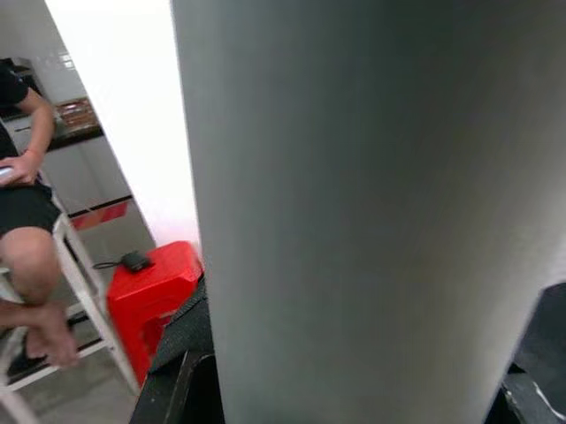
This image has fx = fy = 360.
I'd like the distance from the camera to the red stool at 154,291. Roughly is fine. approx. 93 cm
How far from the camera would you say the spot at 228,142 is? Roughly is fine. approx. 5 cm
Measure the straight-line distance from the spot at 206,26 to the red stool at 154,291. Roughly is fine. approx. 97 cm
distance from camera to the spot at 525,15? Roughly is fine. approx. 4 cm
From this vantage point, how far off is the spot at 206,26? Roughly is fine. approx. 4 cm
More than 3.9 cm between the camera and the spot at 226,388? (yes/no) yes
